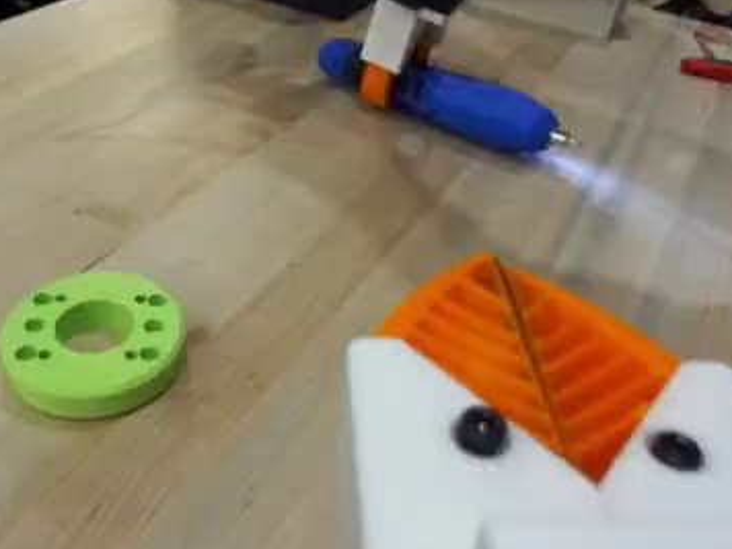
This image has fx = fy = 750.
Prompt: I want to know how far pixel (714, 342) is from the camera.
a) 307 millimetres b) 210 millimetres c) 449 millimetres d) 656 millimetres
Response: c

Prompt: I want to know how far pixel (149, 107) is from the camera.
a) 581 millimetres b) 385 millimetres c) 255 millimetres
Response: a

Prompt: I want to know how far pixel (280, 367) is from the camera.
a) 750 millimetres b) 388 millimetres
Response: b

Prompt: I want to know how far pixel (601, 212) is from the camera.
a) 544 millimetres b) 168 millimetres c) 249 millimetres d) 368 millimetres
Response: a

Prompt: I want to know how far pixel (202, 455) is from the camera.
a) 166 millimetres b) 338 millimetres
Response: b

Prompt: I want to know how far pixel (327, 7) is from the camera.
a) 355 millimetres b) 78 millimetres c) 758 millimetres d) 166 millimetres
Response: c

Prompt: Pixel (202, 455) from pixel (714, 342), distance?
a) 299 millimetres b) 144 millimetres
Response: a

